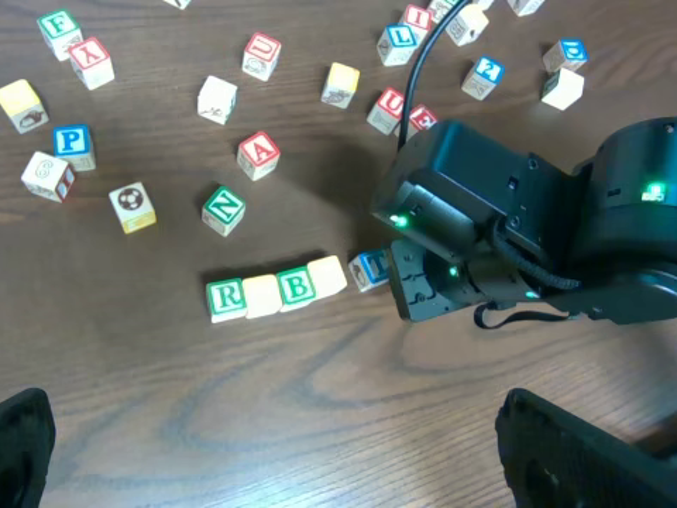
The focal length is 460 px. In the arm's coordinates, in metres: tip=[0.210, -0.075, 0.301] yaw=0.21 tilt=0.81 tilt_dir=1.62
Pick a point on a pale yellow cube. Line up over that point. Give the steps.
Pale yellow cube: at (260, 287)
Going straight down, the gripper lands at: (206, 416)
Error right in the picture ~ 0.039 m
Error up in the picture ~ 0.105 m
Picture right, in the arm's axes = (cos(yaw), sin(yaw)) = (cos(0.21), sin(0.21)) = (0.978, 0.208)
Picture up, in the arm's axes = (-sin(yaw), cos(yaw)) = (-0.208, 0.978)
Move = error right * picture right + error up * picture up = 0.039 * (0.978, 0.208) + 0.105 * (-0.208, 0.978) = (0.016, 0.111) m
Target = tip + move = (0.210, -0.075) + (0.016, 0.111) = (0.226, 0.036) m
Distance to move = sqrt(0.016**2 + 0.111**2) = 0.112 m
Lined up before moving (within 0.02 m)? 0.112 >= 0.02, so no
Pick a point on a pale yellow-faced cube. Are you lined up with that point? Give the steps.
Pale yellow-faced cube: at (16, 96)
Going straight down, the gripper lands at: (206, 416)
Error right in the picture ~ -0.189 m
Error up in the picture ~ 0.271 m
Picture right, in the arm's axes = (cos(yaw), sin(yaw)) = (cos(0.21), sin(0.21)) = (0.978, 0.208)
Picture up, in the arm's axes = (-sin(yaw), cos(yaw)) = (-0.208, 0.978)
Move = error right * picture right + error up * picture up = -0.189 * (0.978, 0.208) + 0.271 * (-0.208, 0.978) = (-0.241, 0.226) m
Target = tip + move = (0.210, -0.075) + (-0.241, 0.226) = (-0.031, 0.151) m
Distance to move = sqrt((-0.241)**2 + 0.226**2) = 0.330 m
Lined up (within 0.02 m)? 0.330 >= 0.02, so no
